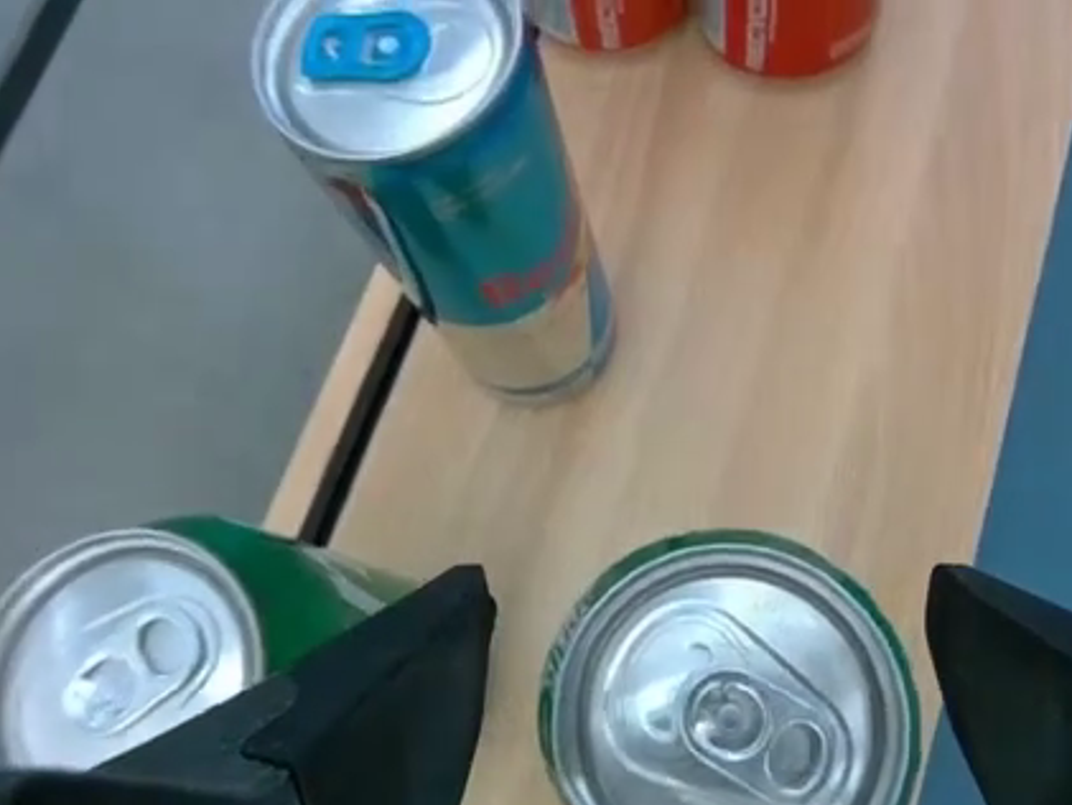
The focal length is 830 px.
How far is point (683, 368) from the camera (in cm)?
27.0
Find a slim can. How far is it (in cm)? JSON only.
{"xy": [176, 607], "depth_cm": 13.5}
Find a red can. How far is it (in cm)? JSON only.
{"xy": [782, 36], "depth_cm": 27.6}
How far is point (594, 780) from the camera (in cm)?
12.0
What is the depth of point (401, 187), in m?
0.155
